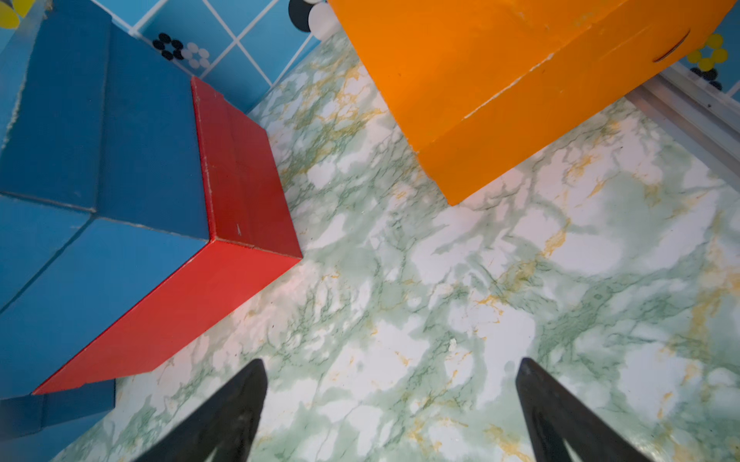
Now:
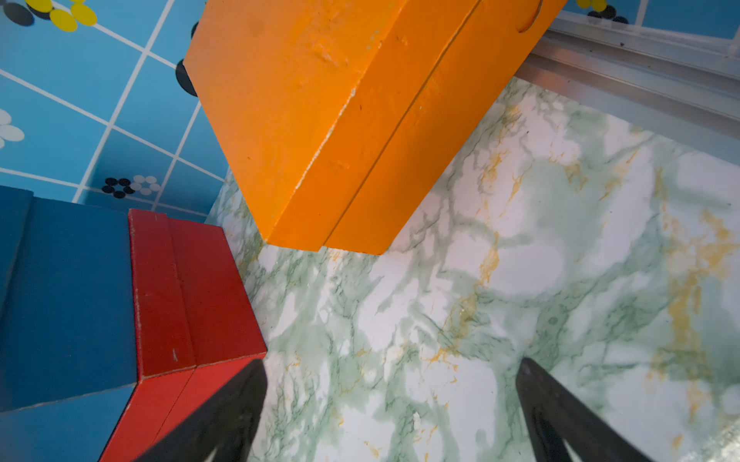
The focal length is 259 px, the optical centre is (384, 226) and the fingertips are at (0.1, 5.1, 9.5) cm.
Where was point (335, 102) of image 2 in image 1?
[526, 58]
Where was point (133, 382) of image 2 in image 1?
[207, 239]
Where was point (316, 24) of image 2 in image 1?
out of view
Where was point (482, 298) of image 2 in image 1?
[541, 266]
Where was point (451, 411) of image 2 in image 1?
[488, 343]
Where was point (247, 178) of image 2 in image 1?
[394, 91]
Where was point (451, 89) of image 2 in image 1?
[587, 88]
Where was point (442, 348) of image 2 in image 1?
[492, 295]
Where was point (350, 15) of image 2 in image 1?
out of view
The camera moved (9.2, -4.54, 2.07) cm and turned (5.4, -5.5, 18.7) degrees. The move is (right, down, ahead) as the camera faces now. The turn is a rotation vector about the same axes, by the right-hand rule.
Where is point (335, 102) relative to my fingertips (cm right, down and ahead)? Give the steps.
Same point in image 1: (526, 58)
Lens distortion: small
Without the rotation = (526, 58) rotated by (-5.4, 5.5, -18.7) degrees = (491, 45)
Disparity in x = 491 - 335 = 156 px
Pixels from centre = 491 - 384 = 107 px
Depth = (focal length × move right - pixels from centre × move ahead) / disparity = (259 × 9.2 - 107 × 2.07) / 156 = (2382.8 - 221.49) / 156 = 2161.31 / 156 = 13.9 cm
Right of the camera ≈ -2.6 cm
Down from the camera ≈ -6.2 cm
Offset = (right, down, depth) - fingertips = (-2.6, -6.2, 13.9) - (0.1, 5.1, 9.5) = (-2.7, -11.3, 4.4) cm
If I closed now, would that point be between the fingertips? no
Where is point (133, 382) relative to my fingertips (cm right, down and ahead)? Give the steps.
Same point in image 1: (207, 239)
Lens distortion: small
Without the rotation = (207, 239) rotated by (-5.4, 5.5, -18.7) degrees = (255, 312)
Disparity in x = 255 - 133 = 122 px
Pixels from centre = 255 - 384 = -129 px
Depth = (focal length × move right - pixels from centre × move ahead) / disparity = (259 × 9.2 - (-129) × 2.07) / 122 = (2382.8 - (-267.03)) / 122 = 2649.83 / 122 = 21.7 cm
Right of the camera ≈ -21.1 cm
Down from the camera ≈ 12.3 cm
Offset = (right, down, depth) - fingertips = (-21.1, 12.3, 21.7) - (0.1, 5.1, 9.5) = (-21.2, 7.2, 12.2) cm
If I closed now, would that point be between the fingertips? no
